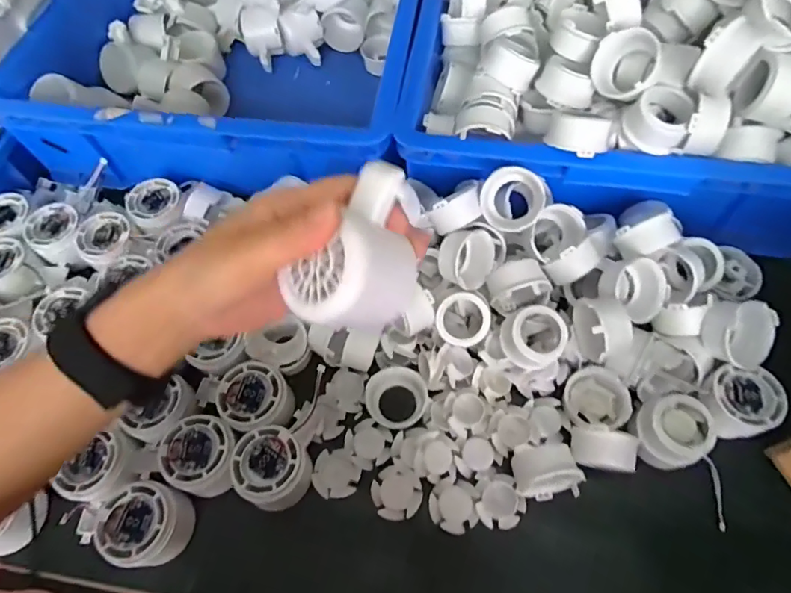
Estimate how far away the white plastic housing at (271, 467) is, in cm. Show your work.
Opposite edges: (272, 425), (272, 511)
True size ≈ 7.1 cm
Size in pixels = 511 - 425 = 86 px
Focal length ≈ 500 px
Depth = focal length × true size / size in pixels = 500 × 7.1 / 86 = 41.3 cm
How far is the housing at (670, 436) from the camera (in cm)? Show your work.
Opposite edges: (635, 431), (715, 431)
True size ≈ 6.6 cm
Size in pixels = 715 - 635 = 80 px
Depth = focal length × true size / size in pixels = 500 × 6.6 / 80 = 41.2 cm
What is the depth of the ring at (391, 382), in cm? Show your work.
Opposite edges: (364, 397), (428, 397)
True size ≈ 5.7 cm
Size in pixels = 428 - 364 = 64 px
Depth = focal length × true size / size in pixels = 500 × 5.7 / 64 = 44.5 cm
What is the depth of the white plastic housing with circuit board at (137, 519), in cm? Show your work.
Opposite edges: (96, 524), (195, 524)
True size ≈ 7.8 cm
Size in pixels = 195 - 96 = 99 px
Depth = focal length × true size / size in pixels = 500 × 7.8 / 99 = 39.4 cm
